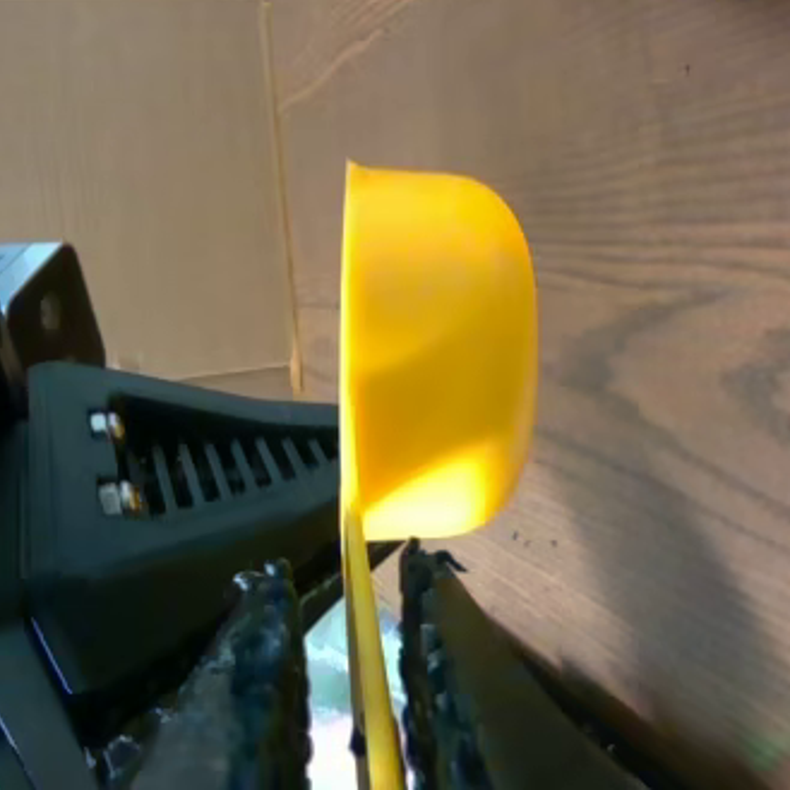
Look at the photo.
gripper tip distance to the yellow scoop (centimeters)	4.4
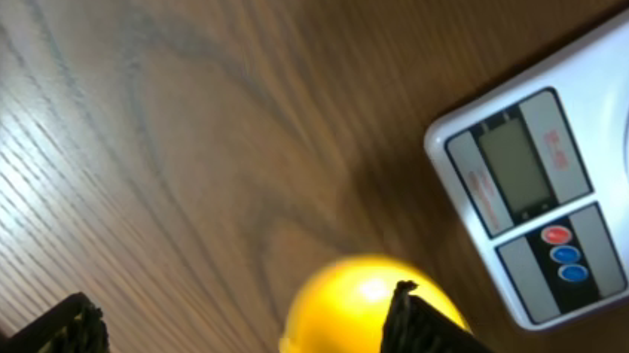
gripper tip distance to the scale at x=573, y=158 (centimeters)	21.5
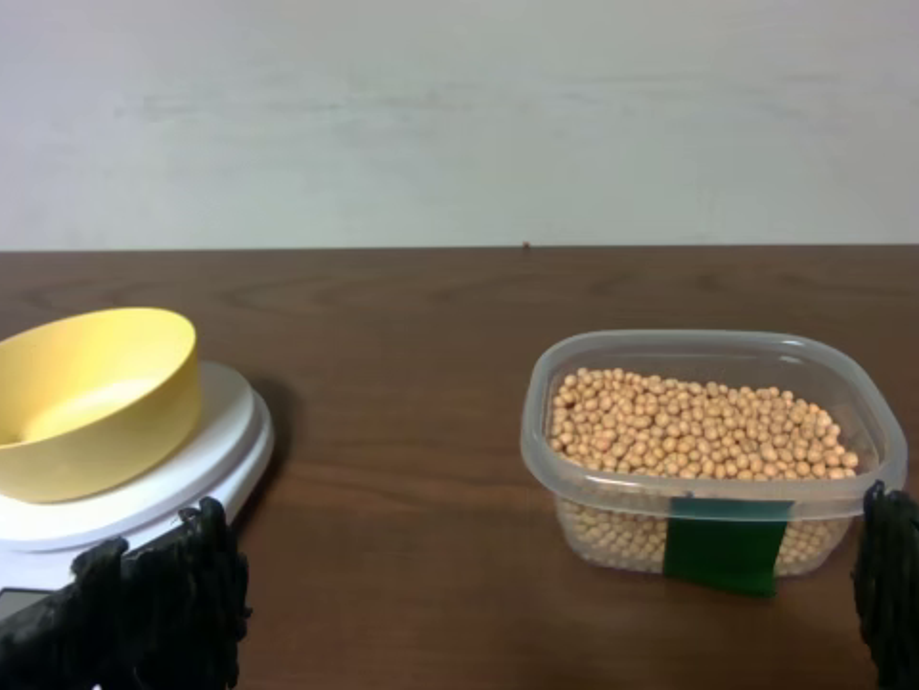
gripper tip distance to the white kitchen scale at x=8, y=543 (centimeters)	31.7
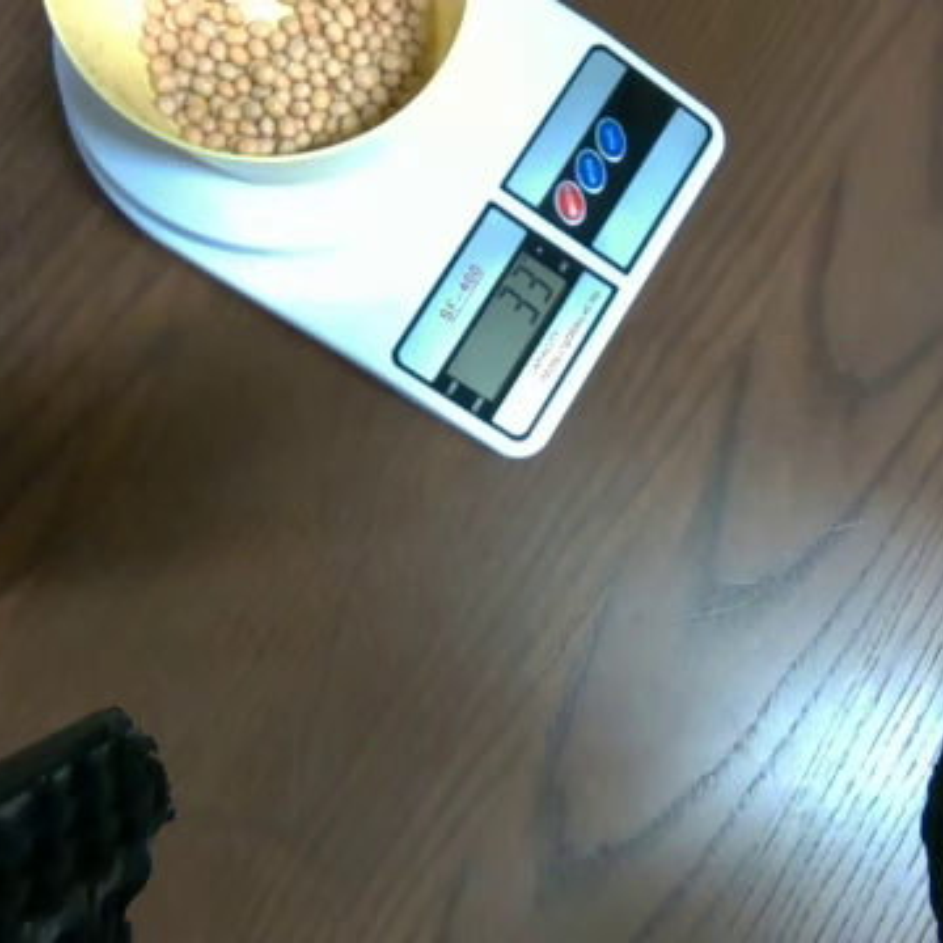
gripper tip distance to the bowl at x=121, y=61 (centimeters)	26.0
